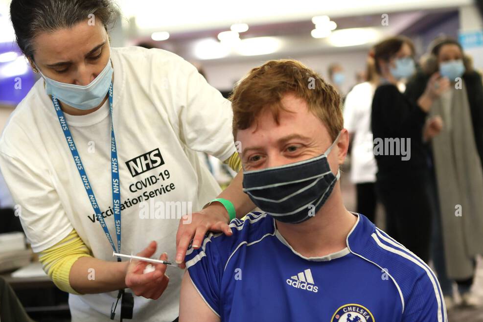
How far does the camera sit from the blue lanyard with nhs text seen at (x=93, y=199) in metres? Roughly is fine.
1.8
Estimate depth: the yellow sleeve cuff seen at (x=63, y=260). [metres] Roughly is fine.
1.8
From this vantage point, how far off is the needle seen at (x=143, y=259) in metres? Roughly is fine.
1.6
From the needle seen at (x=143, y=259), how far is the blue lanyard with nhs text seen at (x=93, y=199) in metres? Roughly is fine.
0.2
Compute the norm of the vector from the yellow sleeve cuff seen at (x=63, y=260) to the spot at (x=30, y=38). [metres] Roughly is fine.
0.5
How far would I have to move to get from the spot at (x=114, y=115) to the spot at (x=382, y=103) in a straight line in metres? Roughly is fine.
1.5
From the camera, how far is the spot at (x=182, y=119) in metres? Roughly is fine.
1.8
